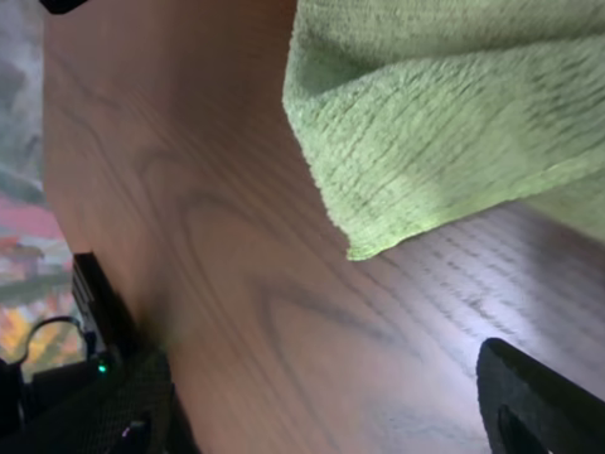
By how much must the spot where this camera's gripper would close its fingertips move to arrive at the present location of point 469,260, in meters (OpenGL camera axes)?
(0.054, 0.023, -0.042)

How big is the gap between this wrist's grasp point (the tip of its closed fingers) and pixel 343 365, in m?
0.097

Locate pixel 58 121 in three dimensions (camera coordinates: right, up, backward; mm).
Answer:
(-369, 159, -626)

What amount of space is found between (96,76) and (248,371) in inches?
14.97

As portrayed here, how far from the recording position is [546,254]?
11.8 centimetres

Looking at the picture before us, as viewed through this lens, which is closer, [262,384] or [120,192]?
[262,384]

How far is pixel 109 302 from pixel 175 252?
0.586 feet

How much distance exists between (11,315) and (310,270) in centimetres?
125.2

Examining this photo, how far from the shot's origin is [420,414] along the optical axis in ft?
0.511

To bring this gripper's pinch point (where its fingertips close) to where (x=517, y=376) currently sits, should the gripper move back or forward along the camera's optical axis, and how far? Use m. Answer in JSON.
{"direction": "back", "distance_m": 0.020}

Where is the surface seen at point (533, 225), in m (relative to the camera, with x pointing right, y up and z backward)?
(0.069, 0.001, -0.120)

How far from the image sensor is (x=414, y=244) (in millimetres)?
154

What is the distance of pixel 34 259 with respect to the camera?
1098 millimetres

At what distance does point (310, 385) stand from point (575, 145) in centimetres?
16.1

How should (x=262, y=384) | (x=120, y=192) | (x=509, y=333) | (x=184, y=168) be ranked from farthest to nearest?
(x=120, y=192), (x=184, y=168), (x=262, y=384), (x=509, y=333)

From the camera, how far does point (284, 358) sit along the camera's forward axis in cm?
22.2

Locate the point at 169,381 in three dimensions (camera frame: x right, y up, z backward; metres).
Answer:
(-0.032, -0.037, -0.099)

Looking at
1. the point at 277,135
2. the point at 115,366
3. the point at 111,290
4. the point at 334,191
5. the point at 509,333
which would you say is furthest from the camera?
the point at 111,290

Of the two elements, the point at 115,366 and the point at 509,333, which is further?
the point at 115,366

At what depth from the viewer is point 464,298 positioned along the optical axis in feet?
0.455

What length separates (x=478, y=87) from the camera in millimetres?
98

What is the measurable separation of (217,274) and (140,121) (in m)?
0.174

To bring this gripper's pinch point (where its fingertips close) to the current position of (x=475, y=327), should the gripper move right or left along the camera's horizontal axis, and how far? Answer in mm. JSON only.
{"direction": "right", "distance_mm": 56}

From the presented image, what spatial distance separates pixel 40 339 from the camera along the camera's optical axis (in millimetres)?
1228

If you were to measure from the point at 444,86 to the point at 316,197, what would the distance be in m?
0.097

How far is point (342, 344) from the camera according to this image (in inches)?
7.33

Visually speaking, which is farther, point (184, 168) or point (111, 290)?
point (111, 290)
